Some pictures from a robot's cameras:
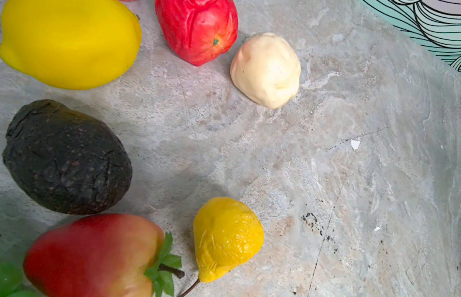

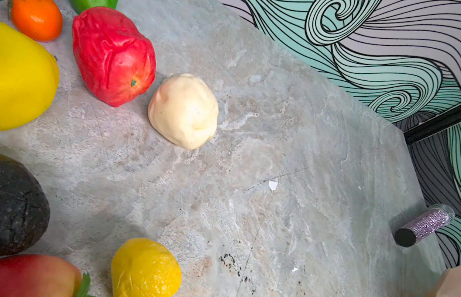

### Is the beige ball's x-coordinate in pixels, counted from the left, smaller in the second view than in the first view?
yes

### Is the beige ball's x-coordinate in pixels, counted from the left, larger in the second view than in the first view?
no

